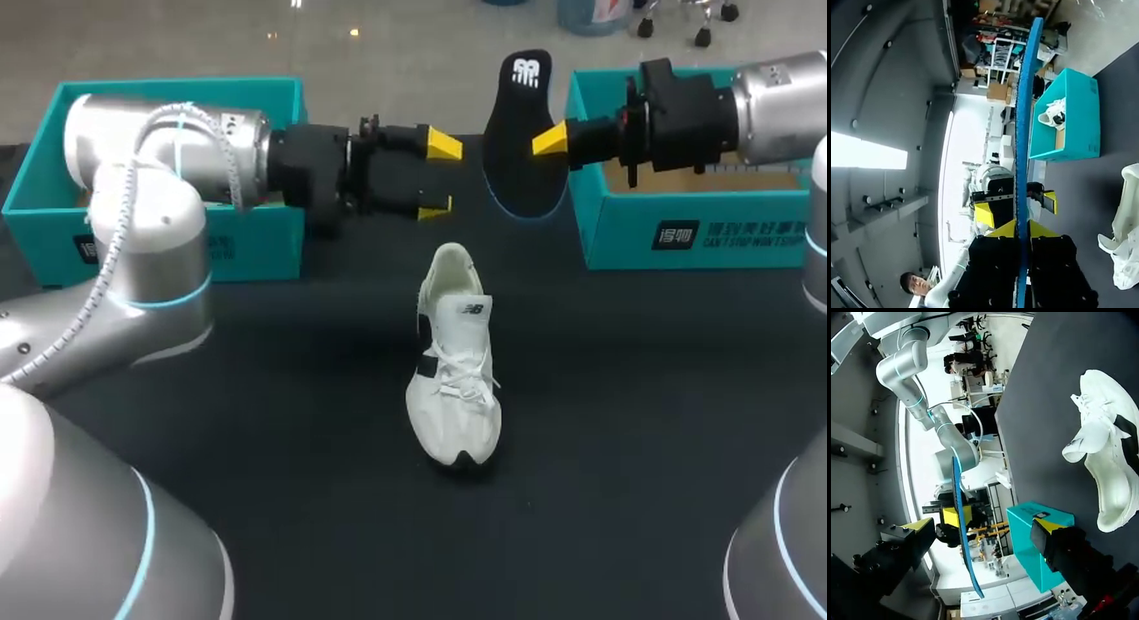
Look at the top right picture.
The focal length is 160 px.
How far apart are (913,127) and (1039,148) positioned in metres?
4.203

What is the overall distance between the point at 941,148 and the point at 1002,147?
3.085m

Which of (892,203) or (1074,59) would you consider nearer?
(1074,59)

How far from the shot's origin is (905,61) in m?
2.842

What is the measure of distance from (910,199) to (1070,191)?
167.03 inches

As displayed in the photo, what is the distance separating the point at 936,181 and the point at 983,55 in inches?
150.18

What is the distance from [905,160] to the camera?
241.0cm

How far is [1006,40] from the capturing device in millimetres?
2542

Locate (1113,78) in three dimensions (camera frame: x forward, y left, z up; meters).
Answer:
(0.334, -0.389, 0.258)

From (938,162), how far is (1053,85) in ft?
15.423

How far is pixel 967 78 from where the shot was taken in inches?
196.33

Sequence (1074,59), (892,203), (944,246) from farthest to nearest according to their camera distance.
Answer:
(944,246) > (892,203) > (1074,59)

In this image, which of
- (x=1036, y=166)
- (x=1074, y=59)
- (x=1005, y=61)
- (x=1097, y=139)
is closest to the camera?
(x=1097, y=139)

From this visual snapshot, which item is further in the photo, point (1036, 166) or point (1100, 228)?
point (1036, 166)

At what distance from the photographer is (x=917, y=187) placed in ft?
15.684

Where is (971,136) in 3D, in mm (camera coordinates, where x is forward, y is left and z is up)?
(4913, 431, 534)

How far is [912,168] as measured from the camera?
4408 millimetres

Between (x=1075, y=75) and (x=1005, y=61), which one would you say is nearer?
(x=1075, y=75)

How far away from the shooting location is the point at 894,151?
6.645 feet

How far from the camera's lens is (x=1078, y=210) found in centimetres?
47.3

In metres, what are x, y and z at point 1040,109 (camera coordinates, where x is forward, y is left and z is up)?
(0.768, -0.281, 0.241)

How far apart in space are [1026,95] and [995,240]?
0.082 meters

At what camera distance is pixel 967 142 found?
4.909m
